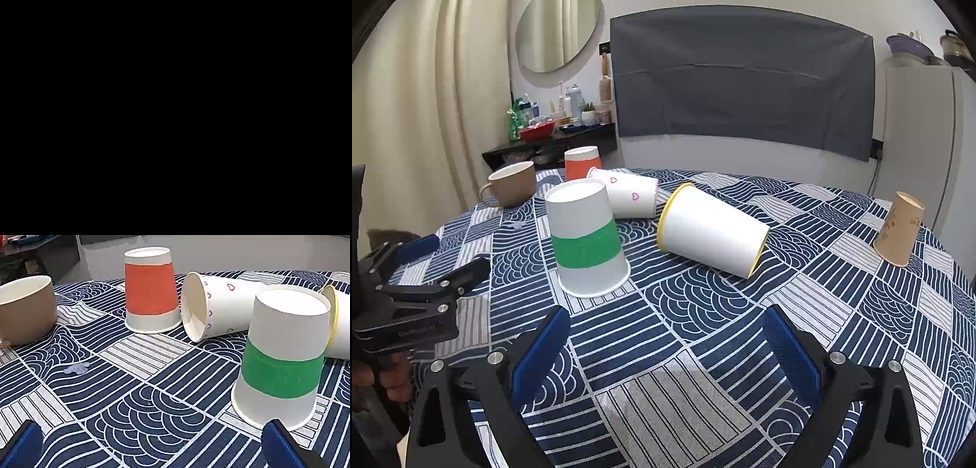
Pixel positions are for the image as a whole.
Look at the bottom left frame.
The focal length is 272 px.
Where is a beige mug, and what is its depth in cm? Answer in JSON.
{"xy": [18, 310], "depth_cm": 28.9}
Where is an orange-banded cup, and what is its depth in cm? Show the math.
Position in the image: (151, 290)
Edge pixels: (125, 290), (176, 290)
Apparent span = 176 - 125 = 51 px
Real span ≈ 5.9 cm
Distance from the camera = focal length · real span / apparent span = 272 · 5.9 / 51 = 31.5 cm
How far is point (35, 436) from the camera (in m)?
0.102
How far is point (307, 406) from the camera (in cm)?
17.3
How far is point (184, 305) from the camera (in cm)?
31.5
